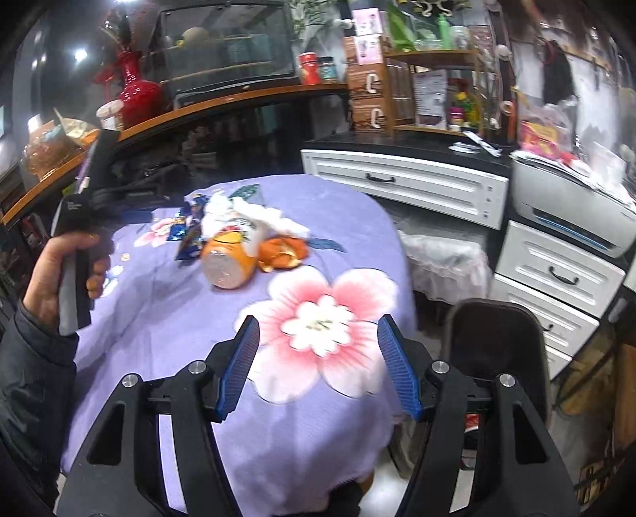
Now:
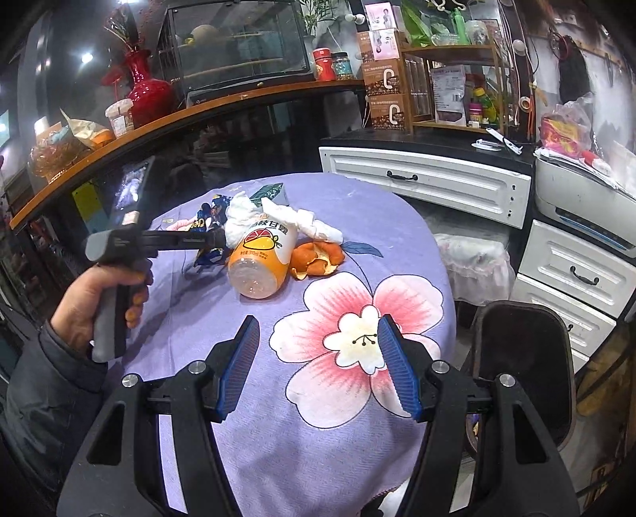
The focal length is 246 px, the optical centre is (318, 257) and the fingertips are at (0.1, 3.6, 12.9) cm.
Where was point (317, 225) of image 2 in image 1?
[285, 222]
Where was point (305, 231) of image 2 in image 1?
[274, 228]
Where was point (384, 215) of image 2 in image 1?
[352, 214]
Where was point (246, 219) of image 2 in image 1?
[222, 215]
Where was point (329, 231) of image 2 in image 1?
[296, 228]
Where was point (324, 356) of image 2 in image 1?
[281, 340]
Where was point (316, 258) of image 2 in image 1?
[281, 252]
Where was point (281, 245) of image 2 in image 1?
[249, 240]
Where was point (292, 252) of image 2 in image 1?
[260, 247]
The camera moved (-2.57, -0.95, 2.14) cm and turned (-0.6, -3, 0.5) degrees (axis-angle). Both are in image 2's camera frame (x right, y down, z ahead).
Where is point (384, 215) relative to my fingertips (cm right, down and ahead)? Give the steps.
Same point in image 1: (352, 214)
Lens distortion: too large to triangulate
Depth by eye ~ 35.5 cm
Right of the camera ~ 9.9 cm
Down from the camera ~ -6.3 cm
From the fingertips = (right, down, depth) - fingertips = (9.9, -6.3, 35.5) - (0.1, 3.6, 12.9) = (9.8, -9.9, 22.6) cm
Is that point where the fingertips would close? no
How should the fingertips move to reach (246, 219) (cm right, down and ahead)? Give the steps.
Same point in image 1: (222, 215)
Lens distortion: too large to triangulate
Depth by eye ~ 30.1 cm
Right of the camera ~ -9.1 cm
Down from the camera ~ -4.8 cm
From the fingertips = (right, down, depth) - fingertips = (-9.1, -4.8, 30.1) - (0.1, 3.6, 12.9) = (-9.2, -8.4, 17.2) cm
Is that point where the fingertips would close? no
